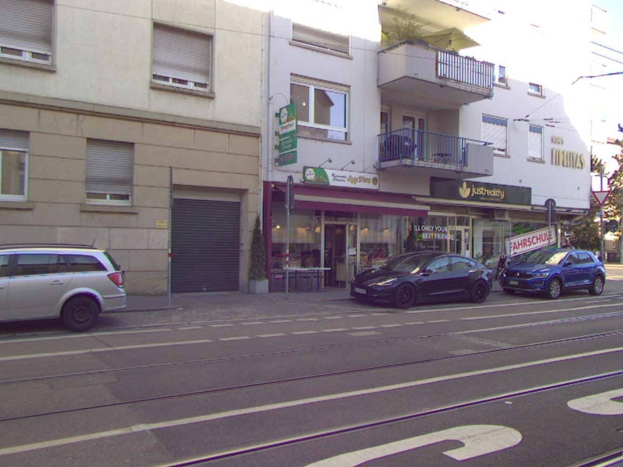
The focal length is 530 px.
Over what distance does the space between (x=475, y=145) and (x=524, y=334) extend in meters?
11.7

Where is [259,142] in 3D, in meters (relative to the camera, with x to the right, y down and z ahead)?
(-1.56, -2.65, 16.05)

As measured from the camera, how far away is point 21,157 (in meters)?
12.8

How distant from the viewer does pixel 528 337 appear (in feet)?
28.0

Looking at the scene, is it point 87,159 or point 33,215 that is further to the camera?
point 87,159

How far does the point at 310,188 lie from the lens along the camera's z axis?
16.7 meters

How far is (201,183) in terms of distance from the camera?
49.8ft

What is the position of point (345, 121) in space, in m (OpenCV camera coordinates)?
(1.13, -3.62, 17.93)

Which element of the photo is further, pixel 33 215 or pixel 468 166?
pixel 468 166

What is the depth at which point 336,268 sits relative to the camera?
754 inches

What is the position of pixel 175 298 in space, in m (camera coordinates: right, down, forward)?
(-3.42, 1.56, 13.34)

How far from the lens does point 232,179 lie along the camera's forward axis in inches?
611

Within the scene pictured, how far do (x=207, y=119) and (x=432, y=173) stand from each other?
902 cm

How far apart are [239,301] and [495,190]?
1321 centimetres

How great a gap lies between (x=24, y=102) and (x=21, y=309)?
18.9 feet

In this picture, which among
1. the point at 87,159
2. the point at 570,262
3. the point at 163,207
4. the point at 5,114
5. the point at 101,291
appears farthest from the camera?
the point at 570,262

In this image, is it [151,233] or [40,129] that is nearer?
[40,129]

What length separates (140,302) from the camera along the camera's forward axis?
12.2m

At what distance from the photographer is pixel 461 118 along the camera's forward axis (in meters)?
20.9

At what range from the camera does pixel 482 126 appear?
2158 cm

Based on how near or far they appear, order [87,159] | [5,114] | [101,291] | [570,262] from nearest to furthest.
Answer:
[101,291] < [5,114] < [87,159] < [570,262]

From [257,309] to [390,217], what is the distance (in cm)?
909

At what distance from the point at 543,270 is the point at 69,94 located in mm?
14601
